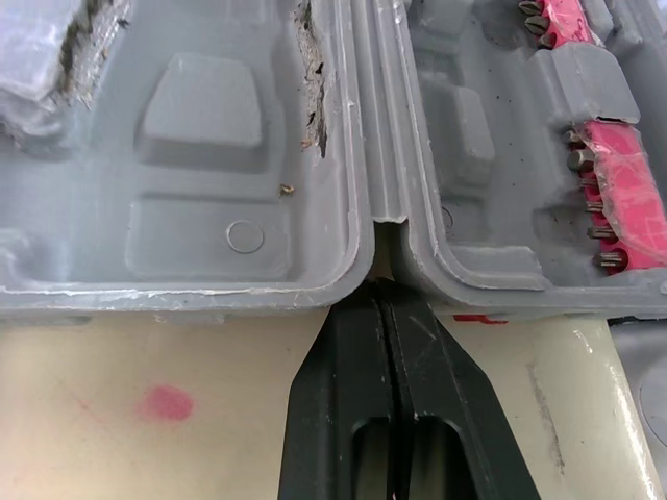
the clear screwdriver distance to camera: No clear screwdriver visible.
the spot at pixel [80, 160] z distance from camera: 9 cm.
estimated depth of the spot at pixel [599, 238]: 11 cm.
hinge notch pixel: [385, 232]
